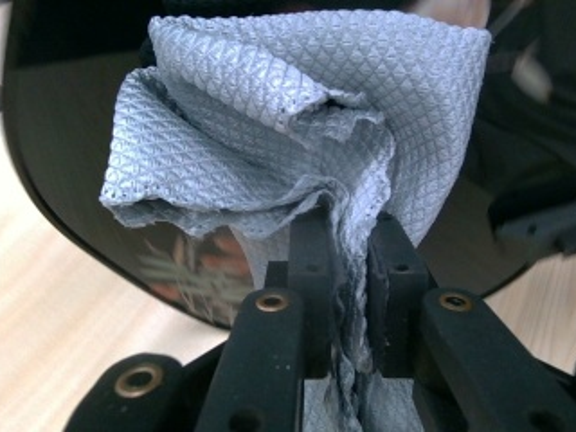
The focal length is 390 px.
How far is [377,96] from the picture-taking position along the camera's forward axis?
8.3cm

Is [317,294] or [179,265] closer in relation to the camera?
[317,294]

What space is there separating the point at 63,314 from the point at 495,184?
0.23 metres

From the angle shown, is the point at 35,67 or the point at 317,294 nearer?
the point at 317,294

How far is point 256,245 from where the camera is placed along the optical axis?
105mm

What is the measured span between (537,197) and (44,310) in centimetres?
25.8

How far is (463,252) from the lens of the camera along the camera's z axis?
0.17 metres

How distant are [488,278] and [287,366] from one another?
6.24 inches

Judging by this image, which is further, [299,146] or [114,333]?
[114,333]

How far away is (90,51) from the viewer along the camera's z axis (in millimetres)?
97

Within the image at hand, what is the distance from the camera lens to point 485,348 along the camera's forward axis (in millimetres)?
56

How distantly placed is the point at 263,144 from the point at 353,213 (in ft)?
0.09

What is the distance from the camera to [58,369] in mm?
216

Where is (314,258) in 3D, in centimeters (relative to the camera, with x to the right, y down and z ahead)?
(0.5, 0.9, 8.0)

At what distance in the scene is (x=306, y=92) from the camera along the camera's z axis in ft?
0.24

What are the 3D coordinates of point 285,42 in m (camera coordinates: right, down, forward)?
(0.000, -0.035, 0.080)

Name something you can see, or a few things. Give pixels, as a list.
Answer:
- crumpled grey cloth (301, 135)

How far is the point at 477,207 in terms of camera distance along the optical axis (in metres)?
0.15
